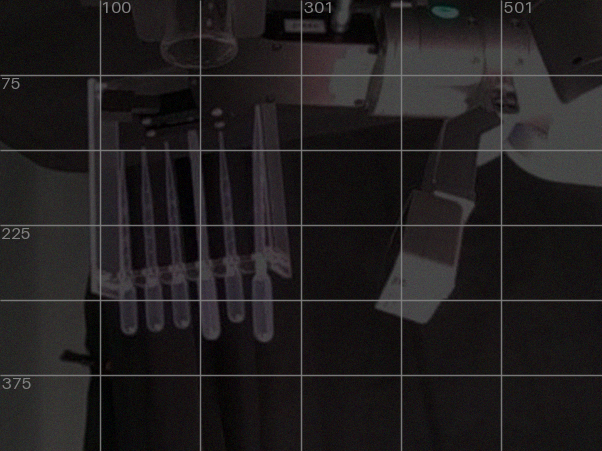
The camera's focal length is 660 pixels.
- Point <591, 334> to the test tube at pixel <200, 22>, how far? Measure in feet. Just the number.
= 3.8
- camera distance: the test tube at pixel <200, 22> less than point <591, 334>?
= Yes
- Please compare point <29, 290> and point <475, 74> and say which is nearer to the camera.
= point <475, 74>
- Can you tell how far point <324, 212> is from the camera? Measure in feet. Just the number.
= 4.1
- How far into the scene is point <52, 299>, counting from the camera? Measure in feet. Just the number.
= 4.3
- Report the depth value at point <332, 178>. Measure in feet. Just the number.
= 4.1
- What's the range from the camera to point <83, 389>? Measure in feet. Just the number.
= 4.5
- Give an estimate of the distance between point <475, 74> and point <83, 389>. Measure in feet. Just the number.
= 4.1
